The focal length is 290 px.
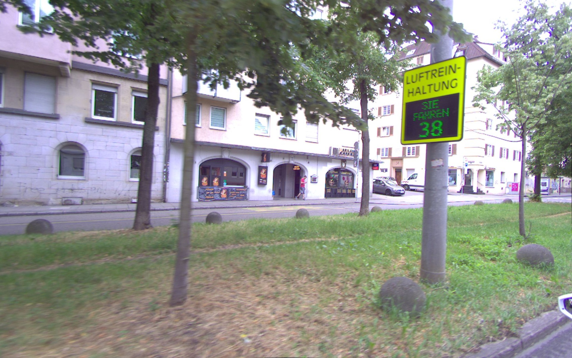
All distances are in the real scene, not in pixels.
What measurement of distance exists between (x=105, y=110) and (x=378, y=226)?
62.1 ft

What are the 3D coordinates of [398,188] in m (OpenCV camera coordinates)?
(10.16, 0.61, 27.13)

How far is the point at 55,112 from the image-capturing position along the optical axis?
14.0m

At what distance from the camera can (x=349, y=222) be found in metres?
7.86

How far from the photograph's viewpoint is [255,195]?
1971cm

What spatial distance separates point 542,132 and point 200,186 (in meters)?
19.3

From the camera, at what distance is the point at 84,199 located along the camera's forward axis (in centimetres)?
1481

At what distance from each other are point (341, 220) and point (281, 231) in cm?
200

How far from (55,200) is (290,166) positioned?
14.7 m

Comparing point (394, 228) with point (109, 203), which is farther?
point (109, 203)

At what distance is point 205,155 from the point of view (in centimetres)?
1794

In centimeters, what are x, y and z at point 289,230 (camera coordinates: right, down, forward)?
(3, 111, 686)

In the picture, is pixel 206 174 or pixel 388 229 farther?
pixel 206 174

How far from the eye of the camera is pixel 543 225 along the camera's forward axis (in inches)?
319

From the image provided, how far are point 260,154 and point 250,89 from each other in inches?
657

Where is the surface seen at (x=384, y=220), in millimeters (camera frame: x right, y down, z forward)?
(2778, 1086, 8461)

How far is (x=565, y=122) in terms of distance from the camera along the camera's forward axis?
50.0 feet

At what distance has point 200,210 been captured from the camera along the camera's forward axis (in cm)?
1271

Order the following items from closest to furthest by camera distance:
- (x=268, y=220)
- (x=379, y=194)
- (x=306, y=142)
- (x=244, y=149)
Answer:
(x=268, y=220) → (x=244, y=149) → (x=306, y=142) → (x=379, y=194)

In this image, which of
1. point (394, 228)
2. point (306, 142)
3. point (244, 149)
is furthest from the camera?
point (306, 142)

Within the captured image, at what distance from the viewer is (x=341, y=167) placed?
27.9 metres

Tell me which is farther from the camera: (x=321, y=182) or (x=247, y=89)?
(x=321, y=182)

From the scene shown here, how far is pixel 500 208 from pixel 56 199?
65.3ft
